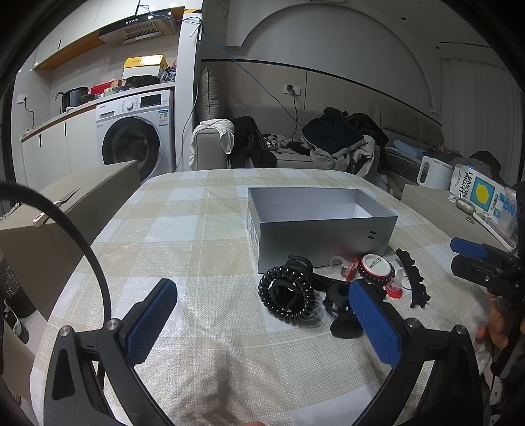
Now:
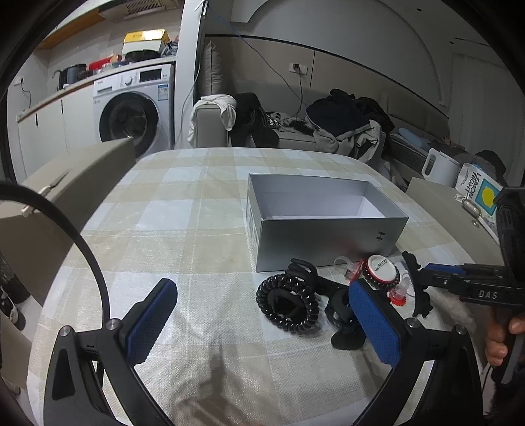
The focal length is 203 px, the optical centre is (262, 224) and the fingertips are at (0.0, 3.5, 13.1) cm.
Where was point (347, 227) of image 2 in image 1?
[340, 228]
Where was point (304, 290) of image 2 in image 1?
[300, 278]
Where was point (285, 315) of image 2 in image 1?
[286, 307]
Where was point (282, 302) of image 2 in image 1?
[282, 295]
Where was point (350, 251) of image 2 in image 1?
[344, 251]
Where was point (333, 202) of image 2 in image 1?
[327, 208]
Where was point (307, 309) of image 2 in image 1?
[304, 296]
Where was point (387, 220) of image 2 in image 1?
[376, 220]
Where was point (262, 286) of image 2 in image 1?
[262, 280]
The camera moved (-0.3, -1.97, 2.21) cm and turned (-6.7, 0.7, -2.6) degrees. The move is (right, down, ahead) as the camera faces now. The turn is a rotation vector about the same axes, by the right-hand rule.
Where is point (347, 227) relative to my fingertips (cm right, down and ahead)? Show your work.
In image 1: (340, 228)
Lens distortion: small
With the camera's turn undone = (340, 228) rotated by (6.7, -0.7, 2.6) degrees = (338, 208)
Shift in y = 208 − 227 = -19 px
Pixels from centre = 208 − 224 = -16 px
Depth = (focal length × move down − pixels from centre × move ahead) ÷ shift = (203 × (-1.97) − (-16) × 2.21) ÷ (-19) = (-399.91 − (-35.36)) ÷ (-19) = -364.55 ÷ (-19) = 19.2 cm
Right of the camera ≈ 8.6 cm
Down from the camera ≈ 0.3 cm
Offset = (right, down, depth) − fingertips = (8.6, 0.3, 19.2) − (0.0, 3.5, 13.1) = (8.6, -3.2, 6.1) cm
Between the fingers? no
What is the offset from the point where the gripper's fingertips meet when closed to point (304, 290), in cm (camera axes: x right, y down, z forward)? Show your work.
In image 1: (300, 278)
Lens distortion: small
With the camera's turn undone = (300, 278) rotated by (6.7, -0.7, 2.6) degrees = (295, 255)
Shift in y = 255 − 290 = -35 px
Pixels from centre = 255 − 224 = 31 px
Depth = (focal length × move down − pixels from centre × move ahead) ÷ shift = (203 × (-1.97) − 31 × 2.21) ÷ (-35) = (-399.91 − 68.51) ÷ (-35) = -468.42 ÷ (-35) = 13.4 cm
Right of the camera ≈ 2.9 cm
Down from the camera ≈ 4.7 cm
Offset = (right, down, depth) − fingertips = (2.9, 4.7, 13.4) − (0.0, 3.5, 13.1) = (2.9, 1.2, 0.3) cm
Between the fingers? maybe
